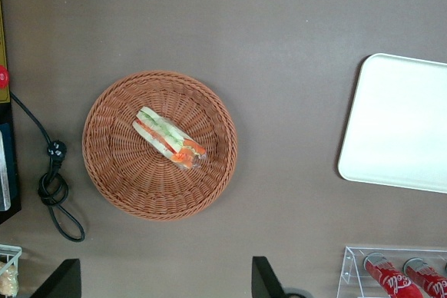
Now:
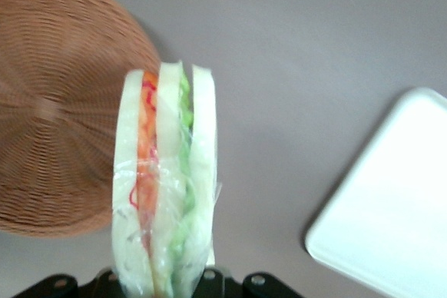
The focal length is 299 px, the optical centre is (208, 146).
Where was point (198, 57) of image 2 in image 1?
[233, 85]
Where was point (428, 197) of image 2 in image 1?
[407, 115]
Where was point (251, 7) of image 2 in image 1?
[253, 46]
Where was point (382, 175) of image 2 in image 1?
[371, 112]
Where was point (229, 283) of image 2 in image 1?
on the gripper
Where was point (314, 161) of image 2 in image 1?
[324, 120]
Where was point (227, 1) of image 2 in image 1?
[239, 48]
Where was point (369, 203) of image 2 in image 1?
[370, 133]
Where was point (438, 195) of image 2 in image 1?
[413, 112]
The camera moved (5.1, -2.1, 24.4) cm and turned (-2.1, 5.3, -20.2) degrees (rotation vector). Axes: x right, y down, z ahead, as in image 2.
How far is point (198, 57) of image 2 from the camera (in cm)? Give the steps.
Match in image 1: (233, 85)
Lens distortion: small
With the camera's turn undone = (233, 85) rotated by (2.1, -5.3, 20.2) degrees = (227, 82)
Disparity in x = 227 - 198 = 29 px
Pixels from centre = 227 - 208 = 19 px
Depth = (focal length × move right - pixels from centre × move ahead) / disparity = (299 × 5.1 - 19 × 24.4) / 29 = (1524.9 - 463.6) / 29 = 1061.3 / 29 = 36.6 cm
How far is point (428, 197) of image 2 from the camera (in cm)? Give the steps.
Match in image 1: (407, 115)
Lens distortion: small
With the camera's turn undone = (407, 115) rotated by (2.1, -5.3, 20.2) degrees = (370, 168)
Disparity in x = 370 - 428 = -58 px
Pixels from centre = 370 - 208 = 162 px
Depth = (focal length × move right - pixels from centre × move ahead) / disparity = (299 × 5.1 - 162 × 24.4) / (-58) = (1524.9 - 3952.8) / (-58) = -2427.9 / (-58) = 41.9 cm
